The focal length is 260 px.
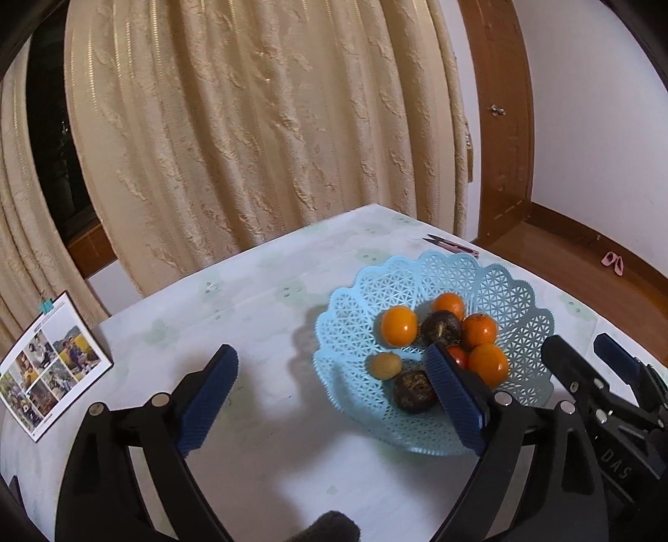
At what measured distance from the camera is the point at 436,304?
0.776 feet

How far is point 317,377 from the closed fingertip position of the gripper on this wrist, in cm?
12.4

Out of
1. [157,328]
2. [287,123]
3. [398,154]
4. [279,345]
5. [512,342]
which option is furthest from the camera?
[398,154]

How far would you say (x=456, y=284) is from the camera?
263 mm

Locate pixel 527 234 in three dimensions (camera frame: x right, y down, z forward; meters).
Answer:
(1.616, -0.340, 1.649)

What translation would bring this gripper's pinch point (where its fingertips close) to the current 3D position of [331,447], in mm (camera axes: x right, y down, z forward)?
(0, 106, 45)

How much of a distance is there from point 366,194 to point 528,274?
1.864ft

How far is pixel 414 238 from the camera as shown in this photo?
0.414 m

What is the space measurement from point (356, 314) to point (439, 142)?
0.775m

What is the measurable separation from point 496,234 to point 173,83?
78.00 inches

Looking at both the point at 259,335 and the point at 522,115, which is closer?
the point at 259,335

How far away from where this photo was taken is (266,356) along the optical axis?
0.268 m

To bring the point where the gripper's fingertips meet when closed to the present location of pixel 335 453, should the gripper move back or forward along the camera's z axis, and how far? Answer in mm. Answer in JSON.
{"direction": "forward", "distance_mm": 40}

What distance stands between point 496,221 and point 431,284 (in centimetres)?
165.2

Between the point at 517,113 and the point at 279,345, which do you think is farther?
the point at 517,113

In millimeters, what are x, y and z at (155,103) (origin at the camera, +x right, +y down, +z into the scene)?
(-357, -350, 340)

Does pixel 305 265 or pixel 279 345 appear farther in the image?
pixel 305 265

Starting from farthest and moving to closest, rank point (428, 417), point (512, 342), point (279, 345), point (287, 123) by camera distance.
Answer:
point (287, 123), point (279, 345), point (512, 342), point (428, 417)

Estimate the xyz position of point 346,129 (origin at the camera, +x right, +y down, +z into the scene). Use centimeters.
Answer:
(4.5, -42.5, 66.4)

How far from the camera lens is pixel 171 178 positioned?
43.4 centimetres

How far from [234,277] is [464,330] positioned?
35.0 centimetres

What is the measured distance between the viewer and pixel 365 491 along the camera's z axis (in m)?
0.139

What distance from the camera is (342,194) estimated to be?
80.2cm

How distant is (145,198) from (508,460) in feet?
2.323

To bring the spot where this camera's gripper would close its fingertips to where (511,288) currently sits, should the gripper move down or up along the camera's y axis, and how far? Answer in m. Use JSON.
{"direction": "up", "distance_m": 0.021}

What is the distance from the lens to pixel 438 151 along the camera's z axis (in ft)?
2.489

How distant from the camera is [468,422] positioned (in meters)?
0.065
